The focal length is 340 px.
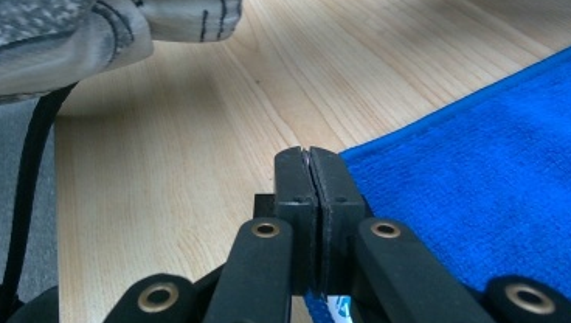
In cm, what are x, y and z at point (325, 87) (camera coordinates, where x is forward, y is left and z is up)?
(18.2, -2.1, 4.0)

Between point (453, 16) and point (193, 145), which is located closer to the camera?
point (193, 145)

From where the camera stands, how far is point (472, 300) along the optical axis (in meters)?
0.053

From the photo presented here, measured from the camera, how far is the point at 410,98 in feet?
0.558

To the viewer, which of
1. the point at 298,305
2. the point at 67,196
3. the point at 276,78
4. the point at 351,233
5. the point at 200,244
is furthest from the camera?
the point at 276,78

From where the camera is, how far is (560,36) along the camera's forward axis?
0.181 m

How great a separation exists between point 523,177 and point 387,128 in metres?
0.058

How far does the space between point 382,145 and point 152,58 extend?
158 millimetres

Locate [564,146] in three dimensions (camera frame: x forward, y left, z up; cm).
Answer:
(14.5, -11.7, 0.6)

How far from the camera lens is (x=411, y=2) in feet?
0.707

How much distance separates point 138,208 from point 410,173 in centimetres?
12.3

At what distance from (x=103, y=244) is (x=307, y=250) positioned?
0.108 m

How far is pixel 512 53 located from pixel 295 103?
11.7 centimetres

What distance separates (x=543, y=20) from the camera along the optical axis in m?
0.190

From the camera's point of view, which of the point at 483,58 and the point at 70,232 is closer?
the point at 70,232

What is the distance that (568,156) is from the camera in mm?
142

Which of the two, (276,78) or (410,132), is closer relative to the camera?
(410,132)

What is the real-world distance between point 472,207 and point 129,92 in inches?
7.54

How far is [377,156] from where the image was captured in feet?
0.505

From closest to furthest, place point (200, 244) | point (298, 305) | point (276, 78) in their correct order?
1. point (298, 305)
2. point (200, 244)
3. point (276, 78)

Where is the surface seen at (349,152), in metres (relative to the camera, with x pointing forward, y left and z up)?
(0.156, -0.030, 0.004)

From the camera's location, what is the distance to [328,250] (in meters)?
0.081

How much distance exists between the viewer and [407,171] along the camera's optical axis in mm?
148
